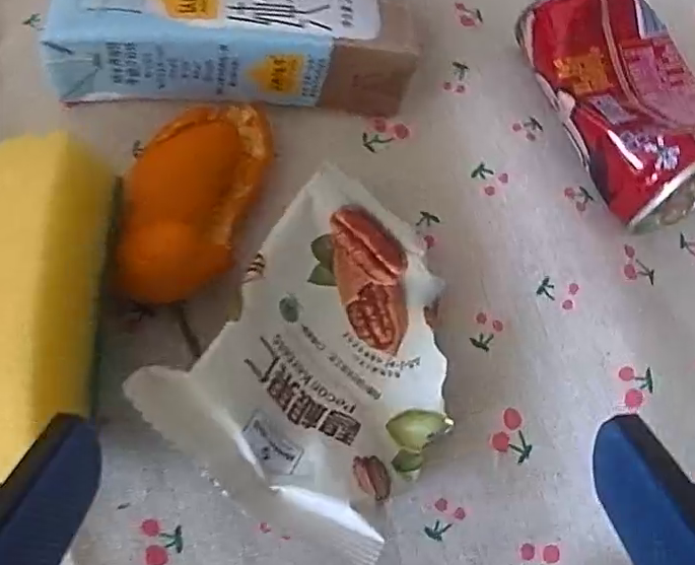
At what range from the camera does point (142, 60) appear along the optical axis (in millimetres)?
176

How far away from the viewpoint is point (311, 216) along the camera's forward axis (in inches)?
7.12

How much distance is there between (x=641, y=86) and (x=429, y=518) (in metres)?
0.16

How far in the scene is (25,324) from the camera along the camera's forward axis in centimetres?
12.2

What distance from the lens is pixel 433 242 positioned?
202mm

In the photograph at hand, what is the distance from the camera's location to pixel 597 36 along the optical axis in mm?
188

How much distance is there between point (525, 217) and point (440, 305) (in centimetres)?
4.2

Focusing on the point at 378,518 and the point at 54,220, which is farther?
the point at 378,518

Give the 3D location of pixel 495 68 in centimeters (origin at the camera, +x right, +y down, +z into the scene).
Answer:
(5.5, -7.9, 21.8)

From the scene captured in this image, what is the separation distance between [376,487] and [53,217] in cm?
10.6

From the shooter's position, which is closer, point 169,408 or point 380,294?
point 169,408

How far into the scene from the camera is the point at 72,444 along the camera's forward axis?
9.8cm

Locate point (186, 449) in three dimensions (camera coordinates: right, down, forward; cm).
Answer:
(-4.0, 4.2, 14.9)

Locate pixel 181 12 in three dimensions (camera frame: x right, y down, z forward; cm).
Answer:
(-5.0, -8.0, 16.9)

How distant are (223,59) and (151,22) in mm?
25

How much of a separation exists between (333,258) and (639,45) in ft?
0.44

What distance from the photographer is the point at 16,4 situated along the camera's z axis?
0.20 metres

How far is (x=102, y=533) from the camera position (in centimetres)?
15.4

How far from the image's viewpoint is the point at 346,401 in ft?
0.57

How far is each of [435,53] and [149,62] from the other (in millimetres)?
104

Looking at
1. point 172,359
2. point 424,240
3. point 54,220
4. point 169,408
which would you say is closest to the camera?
point 54,220

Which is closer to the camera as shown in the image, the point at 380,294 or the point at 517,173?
the point at 380,294

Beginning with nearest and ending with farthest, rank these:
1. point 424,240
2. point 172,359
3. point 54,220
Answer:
1. point 54,220
2. point 172,359
3. point 424,240
